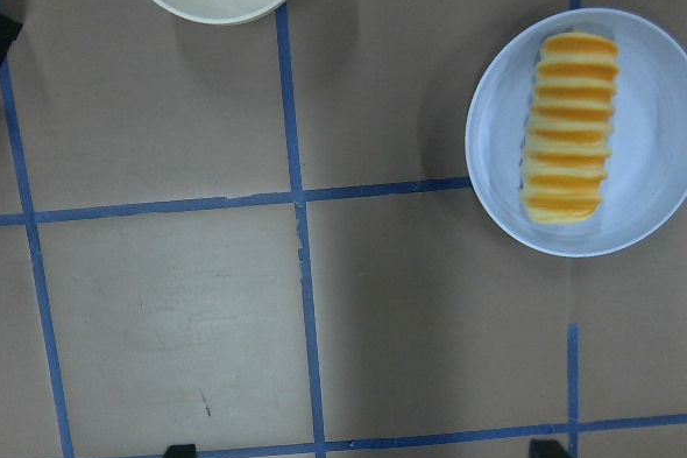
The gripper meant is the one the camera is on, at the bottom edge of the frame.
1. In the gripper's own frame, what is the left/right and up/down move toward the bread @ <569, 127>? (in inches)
7.3 inches to the right, 5.2 inches up.
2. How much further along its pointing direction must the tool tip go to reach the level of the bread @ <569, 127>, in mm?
Around 275 millimetres.
